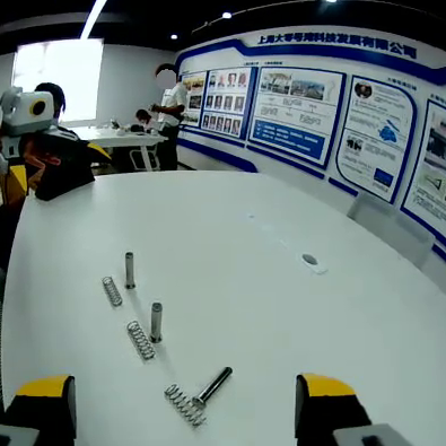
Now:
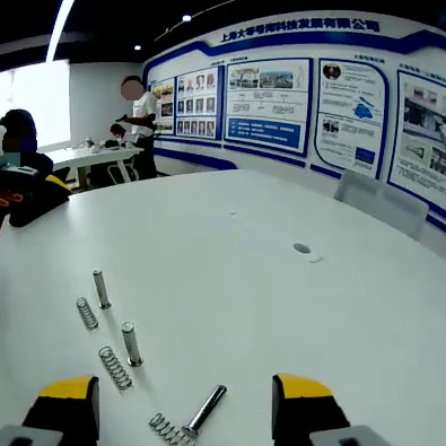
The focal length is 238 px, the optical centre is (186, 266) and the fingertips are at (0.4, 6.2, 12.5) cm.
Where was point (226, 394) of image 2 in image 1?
[231, 375]
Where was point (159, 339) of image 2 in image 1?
[179, 321]
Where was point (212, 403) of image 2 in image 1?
[219, 381]
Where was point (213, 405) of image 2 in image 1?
[220, 383]
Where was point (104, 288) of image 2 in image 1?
[132, 269]
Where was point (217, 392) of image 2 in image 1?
[224, 372]
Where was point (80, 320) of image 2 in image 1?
[106, 296]
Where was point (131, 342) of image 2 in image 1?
[156, 321]
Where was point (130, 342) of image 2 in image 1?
[156, 320]
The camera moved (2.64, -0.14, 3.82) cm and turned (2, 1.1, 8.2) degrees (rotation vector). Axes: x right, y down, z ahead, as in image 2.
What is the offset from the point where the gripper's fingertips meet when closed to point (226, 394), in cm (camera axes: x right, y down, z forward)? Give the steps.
Same point in image 1: (231, 375)
Lens distortion: too large to triangulate
Estimated depth ≈ 20.7 cm
Right of the camera ≈ 3.9 cm
Down from the camera ≈ 12.5 cm
From the fingertips = (right, down, depth) - fingertips = (3.9, 12.5, 20.7) - (0.4, 6.2, 12.5) = (3.5, 6.3, 8.2) cm
Between the fingers? no
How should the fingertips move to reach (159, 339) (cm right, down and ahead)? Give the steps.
Same point in image 1: (179, 321)
Lens distortion: small
Corrected for the turn = (179, 321) rotated by (-2, -1.1, -8.2) degrees = (183, 331)
Parallax in x = 183 - 159 = 24 px
Pixels from centre = 183 - 186 = -3 px
Depth = (focal length × move right - pixels from centre × move ahead) / parallax = (238 × 2.64 - (-3) × 3.82) / 24 = (628.32 - (-11.46)) / 24 = 639.78 / 24 = 26.7 cm
Right of the camera ≈ -3.2 cm
Down from the camera ≈ 8.4 cm
From the fingertips = (right, down, depth) - fingertips = (-3.2, 8.4, 26.7) - (0.4, 6.2, 12.5) = (-3.6, 2.2, 14.2) cm
Between the fingers? no
